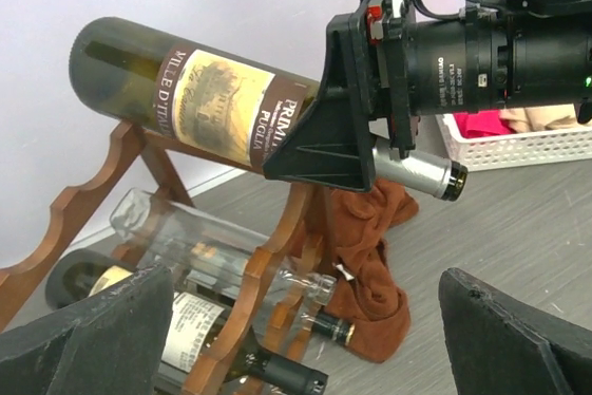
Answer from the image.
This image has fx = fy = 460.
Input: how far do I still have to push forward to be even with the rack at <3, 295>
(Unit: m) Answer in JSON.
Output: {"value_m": 0.113}
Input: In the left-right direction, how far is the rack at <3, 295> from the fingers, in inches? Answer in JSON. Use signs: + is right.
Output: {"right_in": -10.1}
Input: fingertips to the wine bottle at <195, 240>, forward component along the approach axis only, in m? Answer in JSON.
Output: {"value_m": 0.245}
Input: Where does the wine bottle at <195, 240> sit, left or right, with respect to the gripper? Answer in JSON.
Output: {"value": "left"}
